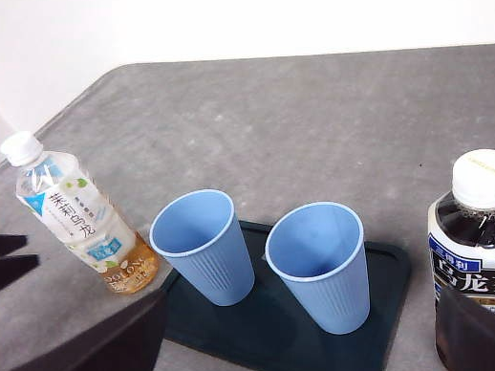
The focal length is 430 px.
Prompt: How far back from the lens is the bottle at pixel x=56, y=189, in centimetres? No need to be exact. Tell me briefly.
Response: Somewhere near 39 cm.

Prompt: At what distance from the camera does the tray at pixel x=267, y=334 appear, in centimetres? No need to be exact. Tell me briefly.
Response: Estimated at 42 cm.

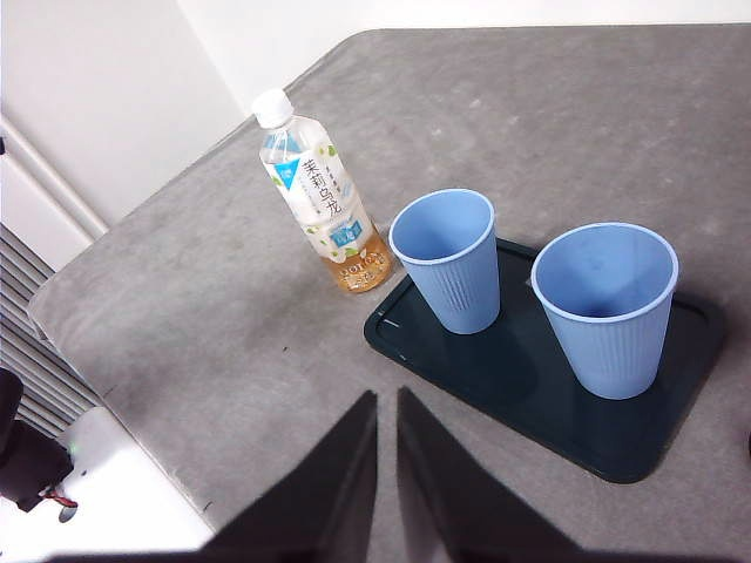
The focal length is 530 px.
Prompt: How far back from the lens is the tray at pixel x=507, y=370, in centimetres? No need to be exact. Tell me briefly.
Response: Somewhere near 42 cm.

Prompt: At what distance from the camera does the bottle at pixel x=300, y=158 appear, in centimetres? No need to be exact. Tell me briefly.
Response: Estimated at 42 cm.

